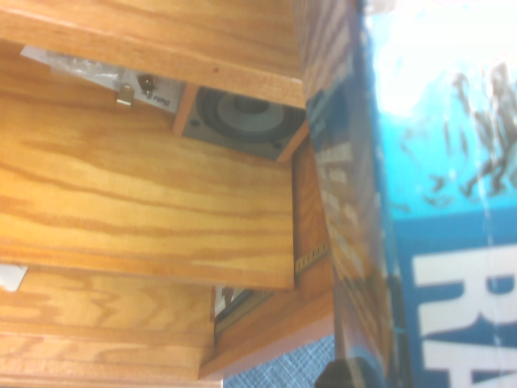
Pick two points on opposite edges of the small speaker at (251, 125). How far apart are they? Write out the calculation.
Physical span ≈ 13.3 cm
Edges: (189, 112), (303, 137)
Span in pixels = √((303 - 189)² + (137 - 112)²) = 117 px
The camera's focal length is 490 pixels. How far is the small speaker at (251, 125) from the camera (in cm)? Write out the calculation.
Depth = focal length · physical span / span in pixels = 490 · 13.3 / 117 = 55.7 cm
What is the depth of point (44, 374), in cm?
76.7
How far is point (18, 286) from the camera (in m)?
0.783
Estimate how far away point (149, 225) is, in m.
0.520
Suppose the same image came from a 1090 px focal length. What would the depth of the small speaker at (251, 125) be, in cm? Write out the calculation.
Depth = focal length · physical span / span in pixels = 1090 · 13.3 / 117 = 123.9 cm
